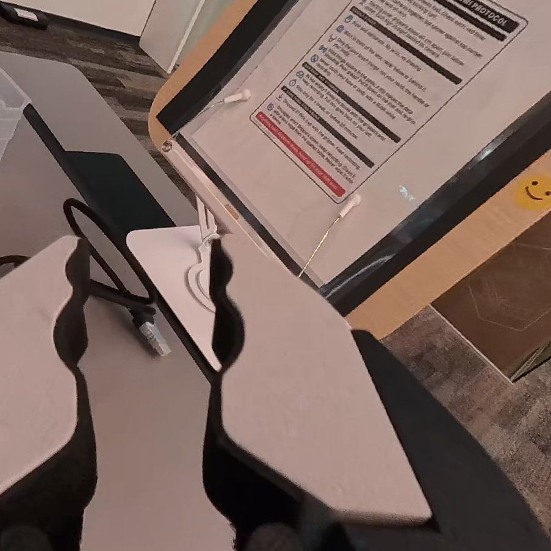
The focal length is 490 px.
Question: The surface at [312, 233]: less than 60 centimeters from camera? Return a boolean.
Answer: true

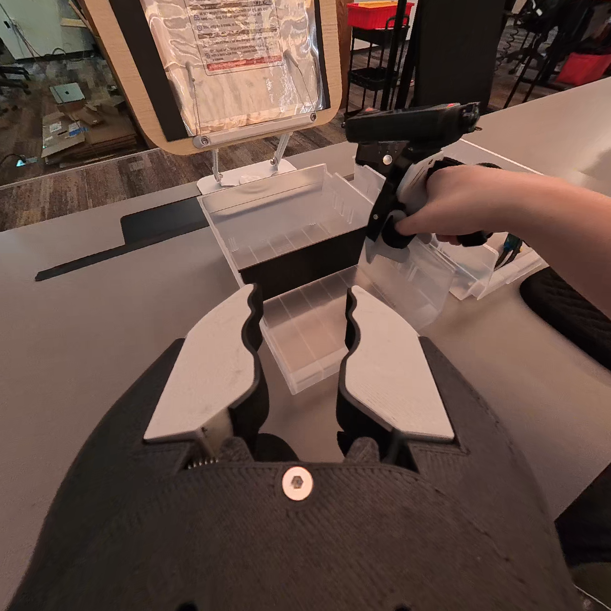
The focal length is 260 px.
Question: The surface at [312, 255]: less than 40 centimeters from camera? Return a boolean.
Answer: true

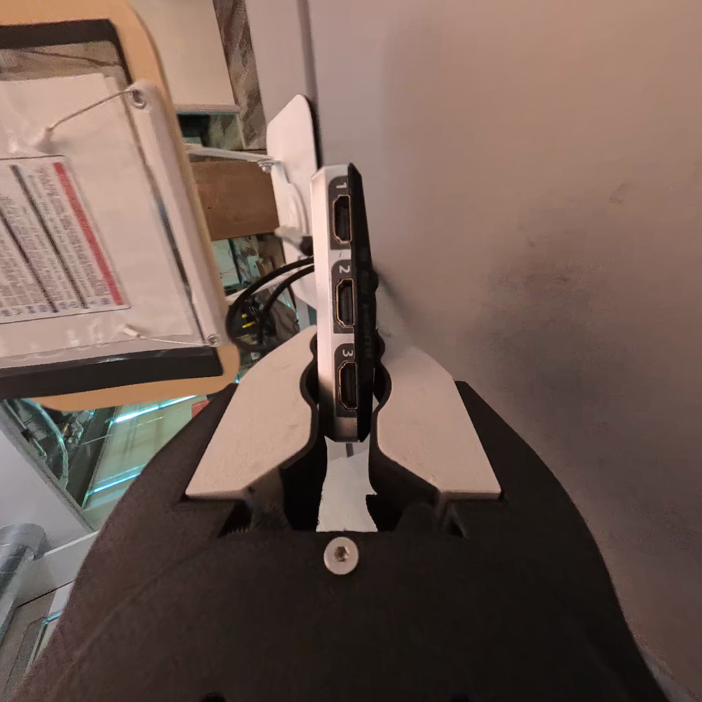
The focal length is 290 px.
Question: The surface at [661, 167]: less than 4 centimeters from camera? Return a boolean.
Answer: false

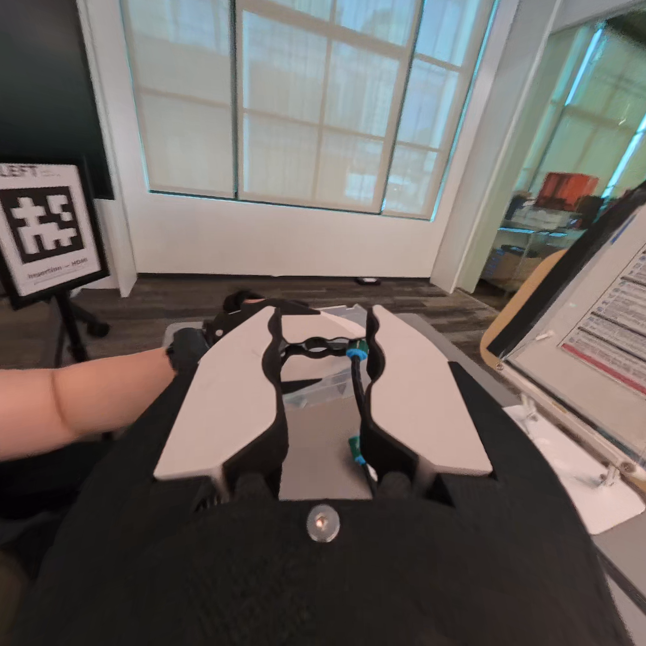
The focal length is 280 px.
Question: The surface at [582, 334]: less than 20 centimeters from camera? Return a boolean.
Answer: false

